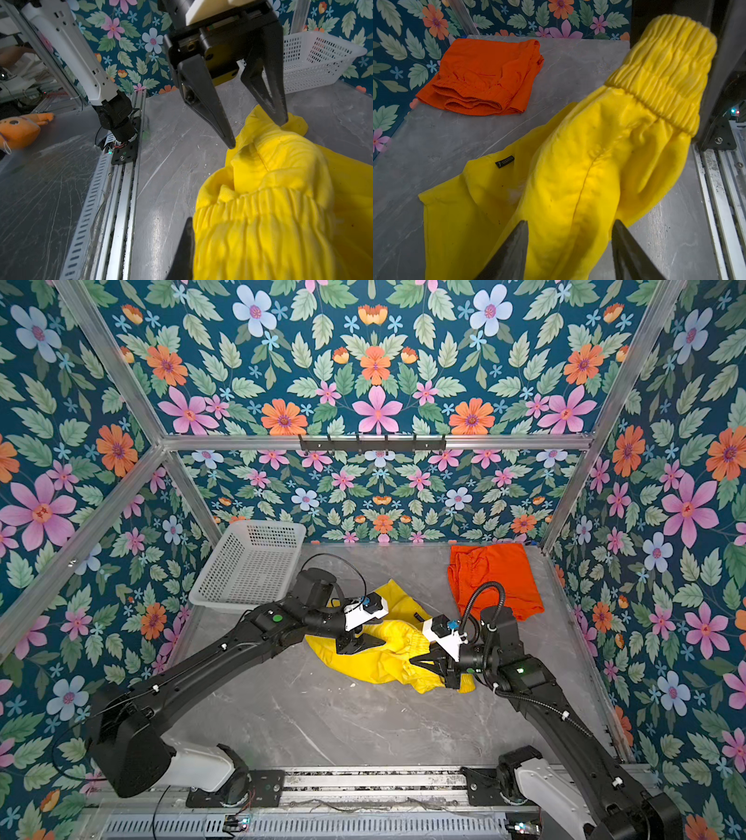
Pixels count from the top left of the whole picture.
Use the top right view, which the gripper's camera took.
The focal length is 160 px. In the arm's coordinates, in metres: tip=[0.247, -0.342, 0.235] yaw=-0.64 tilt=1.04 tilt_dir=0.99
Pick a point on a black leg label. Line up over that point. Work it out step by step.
Black leg label: pixel (504, 161)
Where the gripper would land: (571, 232)
Offset right in the image ≈ -0.151 m
Offset up in the image ≈ 0.133 m
Image right, in the arm's axes = (cos(yaw), sin(yaw)) = (cos(-0.64), sin(-0.64)) = (0.802, -0.597)
Image up, in the arm's axes = (-sin(yaw), cos(yaw)) = (0.597, 0.802)
Move = offset right × image right + offset up × image up = -0.151 × (0.802, -0.597) + 0.133 × (0.597, 0.802) = (-0.042, 0.197) m
New position = tip + move = (0.247, -0.342) + (-0.042, 0.197) = (0.205, -0.145) m
Length of the move = √((-0.042)² + 0.197²) = 0.201 m
Lined up already (within 0.02 m)? 0.201 ≥ 0.02, so no
